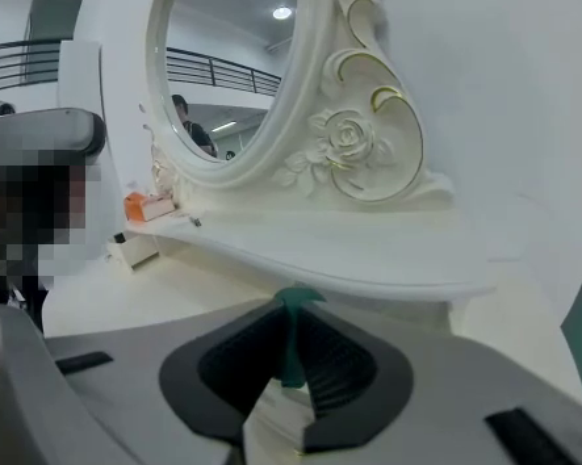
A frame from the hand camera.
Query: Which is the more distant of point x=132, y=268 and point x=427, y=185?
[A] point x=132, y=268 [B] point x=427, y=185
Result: [A]
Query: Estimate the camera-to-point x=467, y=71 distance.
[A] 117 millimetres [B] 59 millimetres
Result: [A]
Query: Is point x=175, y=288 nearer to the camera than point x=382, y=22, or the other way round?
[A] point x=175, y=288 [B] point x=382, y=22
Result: [B]
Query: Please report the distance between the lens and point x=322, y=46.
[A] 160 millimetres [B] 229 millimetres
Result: [A]
